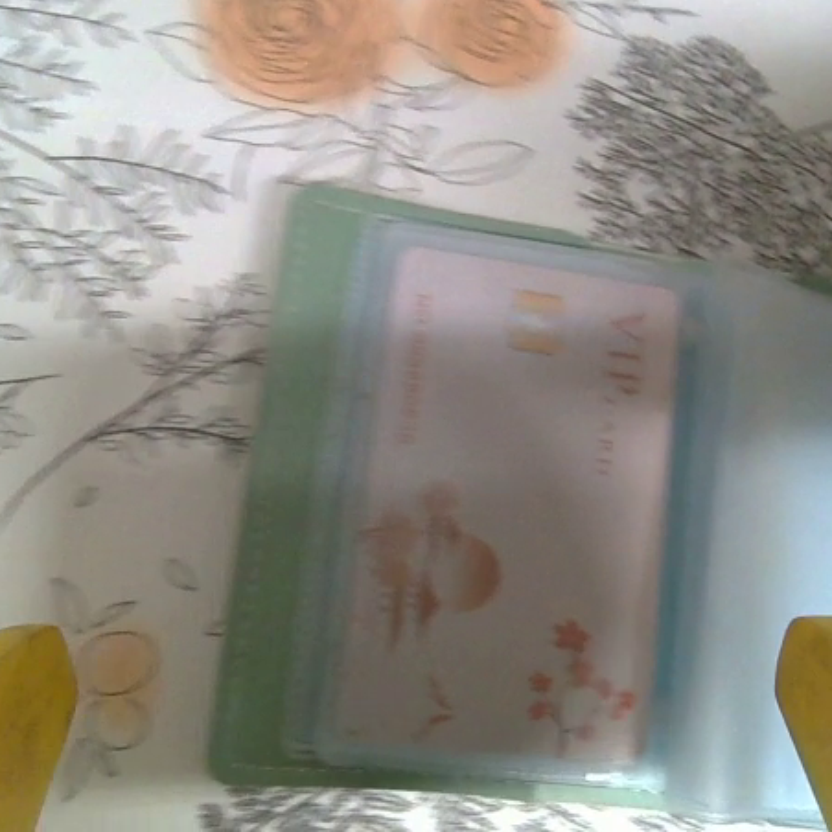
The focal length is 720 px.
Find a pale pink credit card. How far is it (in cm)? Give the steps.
Location: (510, 529)
Endpoints: (484, 753), (548, 270)
Span in pixels = sqrt((548 - 484)^2 + (753 - 270)^2) = 487 px
Physical span: about 9.2 cm
Distance from the camera = focal length * physical span / span in pixels = 720 * 9.2 / 487 = 13.6 cm
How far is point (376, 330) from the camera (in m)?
0.139
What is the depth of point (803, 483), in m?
0.136
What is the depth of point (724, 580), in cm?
13.5
